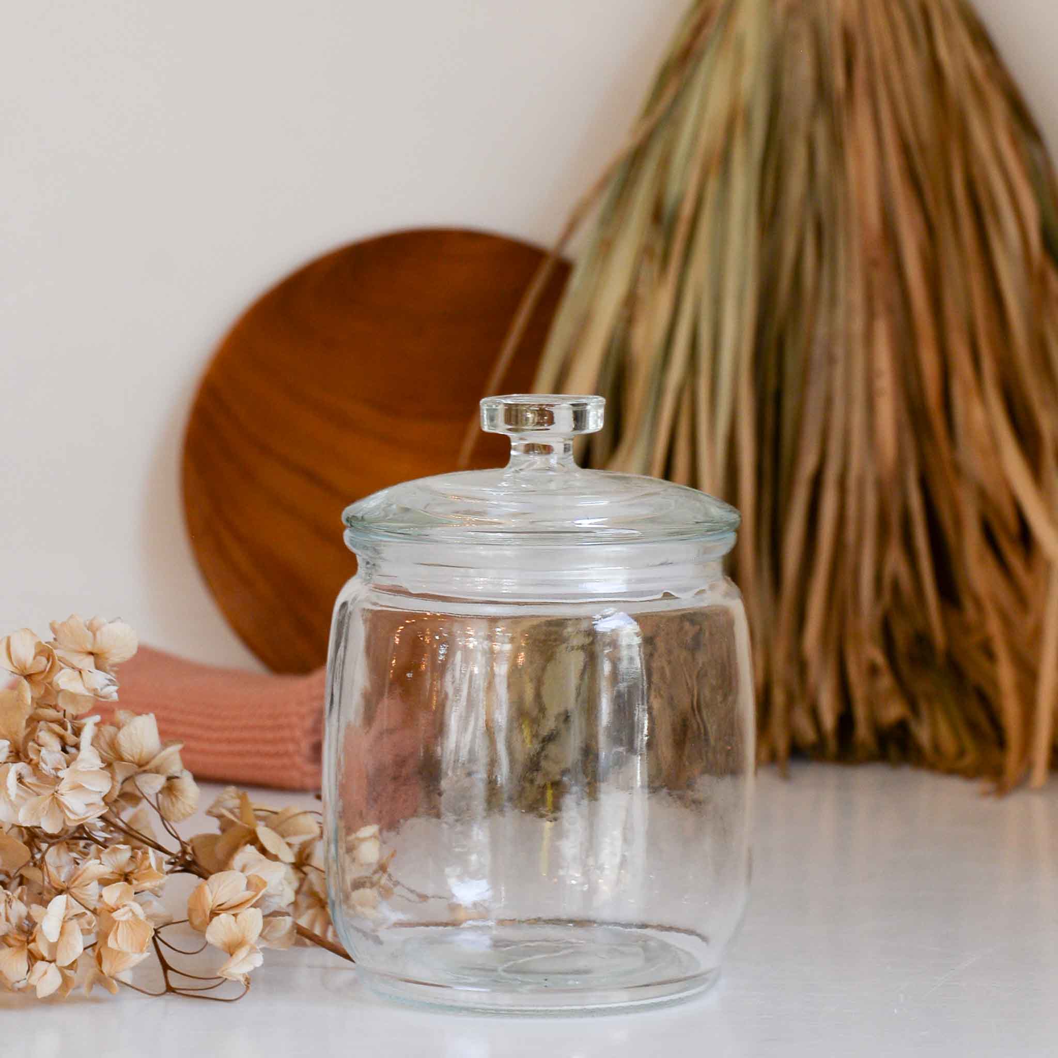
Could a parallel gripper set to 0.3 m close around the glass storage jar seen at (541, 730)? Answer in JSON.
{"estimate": true}
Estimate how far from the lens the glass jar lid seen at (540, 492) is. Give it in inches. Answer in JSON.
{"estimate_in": 28.0}
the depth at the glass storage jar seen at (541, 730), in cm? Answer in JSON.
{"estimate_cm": 70.7}
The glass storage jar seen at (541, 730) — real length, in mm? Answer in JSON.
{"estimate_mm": 191}
